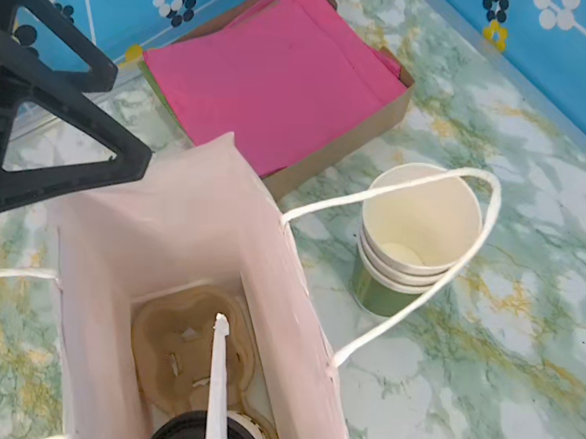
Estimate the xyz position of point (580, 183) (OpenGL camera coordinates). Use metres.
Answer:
(0.294, 0.032, -0.634)

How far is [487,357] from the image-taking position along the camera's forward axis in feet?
1.75

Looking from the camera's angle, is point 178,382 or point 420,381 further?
point 420,381

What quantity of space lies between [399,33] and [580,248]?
318 millimetres

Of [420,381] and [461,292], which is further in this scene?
[461,292]

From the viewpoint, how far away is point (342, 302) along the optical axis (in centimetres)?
54.3

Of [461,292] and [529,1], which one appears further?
[529,1]

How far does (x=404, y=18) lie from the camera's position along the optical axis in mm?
735

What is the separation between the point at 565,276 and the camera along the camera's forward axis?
581 mm

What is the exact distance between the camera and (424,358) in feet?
1.73

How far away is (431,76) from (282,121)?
214 mm

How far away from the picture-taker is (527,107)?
2.229 feet

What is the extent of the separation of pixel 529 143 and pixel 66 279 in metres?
0.55

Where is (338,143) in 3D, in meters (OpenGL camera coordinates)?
(0.043, 0.074, -0.592)

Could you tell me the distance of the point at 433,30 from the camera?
72.8 centimetres

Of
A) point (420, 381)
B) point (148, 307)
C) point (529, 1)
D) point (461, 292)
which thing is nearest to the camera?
point (148, 307)

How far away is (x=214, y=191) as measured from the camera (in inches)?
13.53

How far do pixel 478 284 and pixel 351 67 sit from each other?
256mm

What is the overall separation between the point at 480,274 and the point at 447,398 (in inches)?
5.00

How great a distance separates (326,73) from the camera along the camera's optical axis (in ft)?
2.02

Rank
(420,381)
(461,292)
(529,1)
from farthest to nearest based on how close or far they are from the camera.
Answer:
(529,1) → (461,292) → (420,381)

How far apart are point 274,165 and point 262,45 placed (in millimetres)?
152

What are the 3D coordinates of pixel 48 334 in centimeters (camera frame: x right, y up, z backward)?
(-24.9, -10.9, -49.4)
